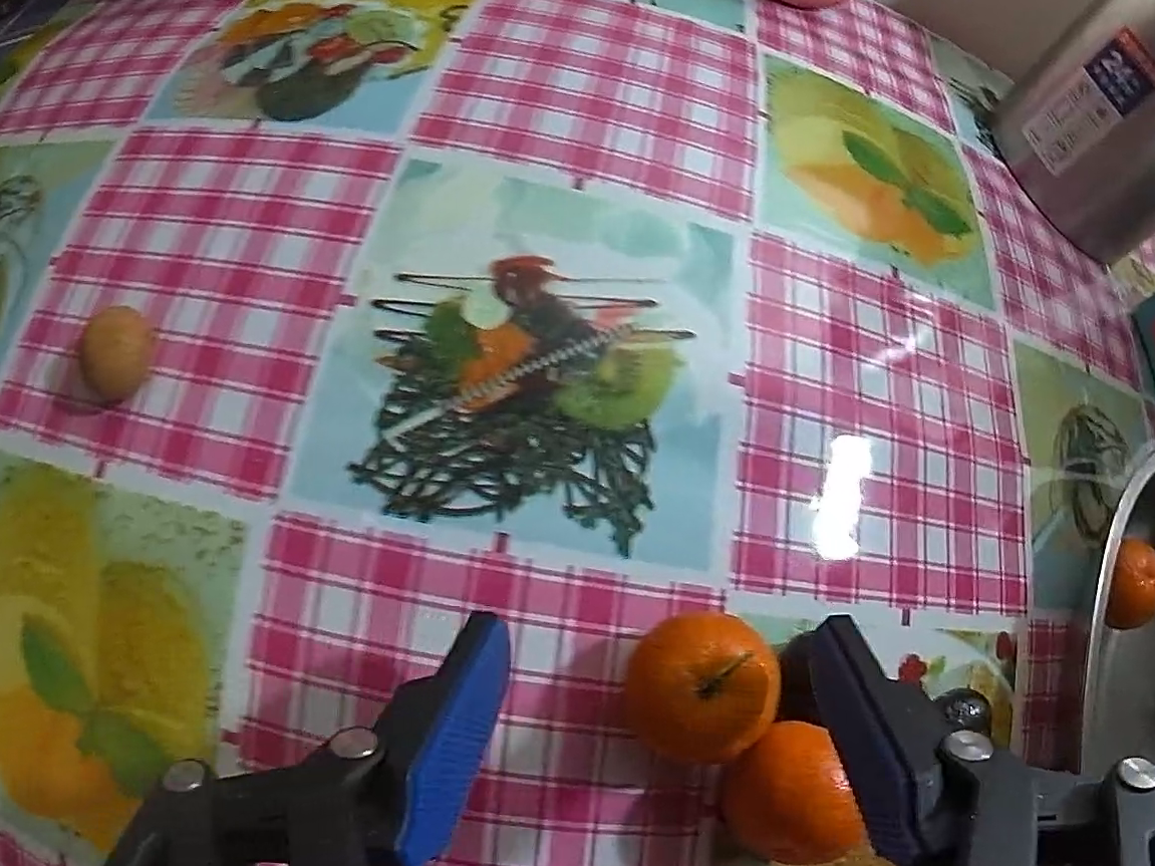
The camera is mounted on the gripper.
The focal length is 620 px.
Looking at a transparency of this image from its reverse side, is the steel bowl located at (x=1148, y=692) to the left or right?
Left.
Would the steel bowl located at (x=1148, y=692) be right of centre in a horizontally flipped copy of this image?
No.
